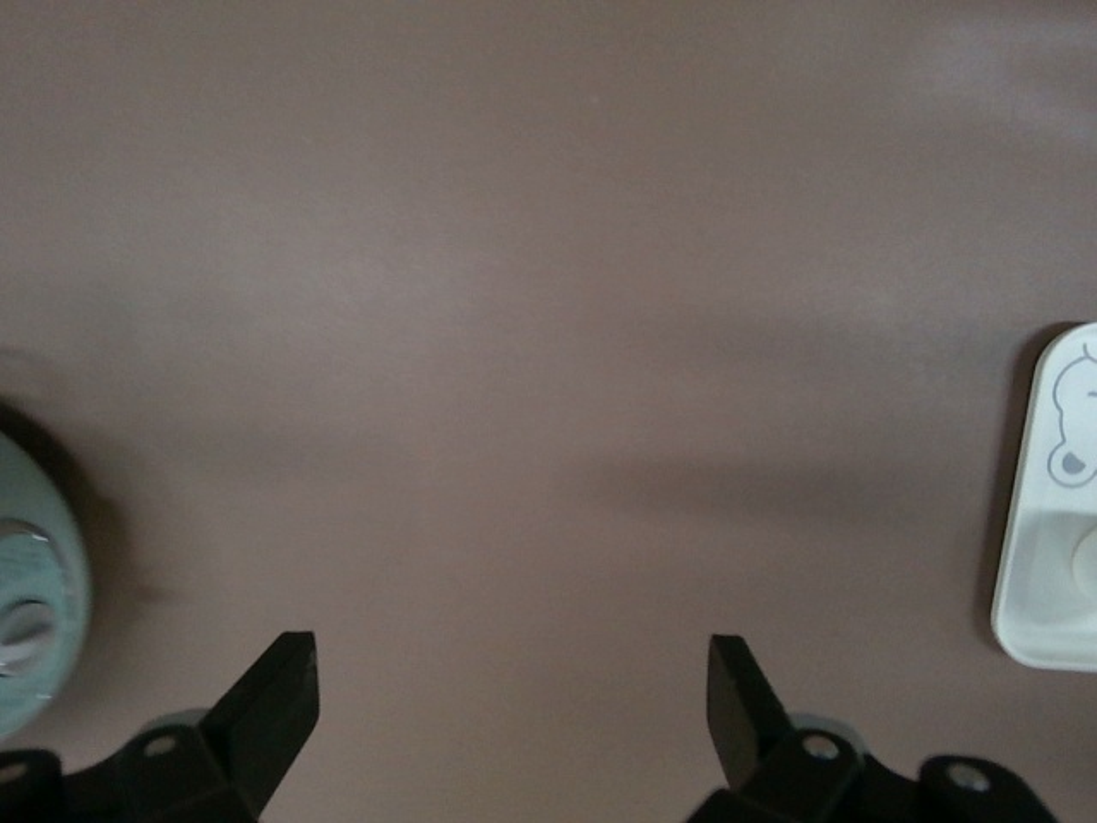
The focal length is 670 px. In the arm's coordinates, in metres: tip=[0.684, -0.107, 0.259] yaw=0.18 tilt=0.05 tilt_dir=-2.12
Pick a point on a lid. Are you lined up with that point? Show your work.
Lid: at (26, 583)
Spot straight below the gripper: (551, 464)
Offset right in the image ≈ -0.297 m
Offset up in the image ≈ -0.051 m
Image right, in the arm's axes = (cos(yaw), sin(yaw)) = (cos(0.18), sin(0.18)) = (0.984, 0.179)
Image up, in the arm's axes = (-sin(yaw), cos(yaw)) = (-0.179, 0.984)
Move = offset right × image right + offset up × image up = -0.297 × (0.984, 0.179) + (-0.051) × (-0.179, 0.984) = (-0.283, -0.103) m
Goal = tip + move = (0.684, -0.107) + (-0.283, -0.103) = (0.401, -0.210) m
Length of the move = √((-0.283)² + (-0.103)²) = 0.301 m
Lined up (within 0.02 m)? 0.301 ≥ 0.02, so no
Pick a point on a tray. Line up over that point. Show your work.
Tray: at (1039, 583)
Spot straight below the gripper: (551, 464)
Offset right in the image ≈ 0.315 m
Offset up in the image ≈ -0.083 m
Image right, in the arm's axes = (cos(yaw), sin(yaw)) = (cos(0.18), sin(0.18)) = (0.984, 0.179)
Image up, in the arm's axes = (-sin(yaw), cos(yaw)) = (-0.179, 0.984)
Move = offset right × image right + offset up × image up = 0.315 × (0.984, 0.179) + (-0.083) × (-0.179, 0.984) = (0.325, -0.025) m
Goal = tip + move = (0.684, -0.107) + (0.325, -0.025) = (1.009, -0.132) m
Length of the move = √(0.325² + (-0.025)²) = 0.326 m
Lined up to begin with (within 0.02 m)? 0.326 ≥ 0.02, so no
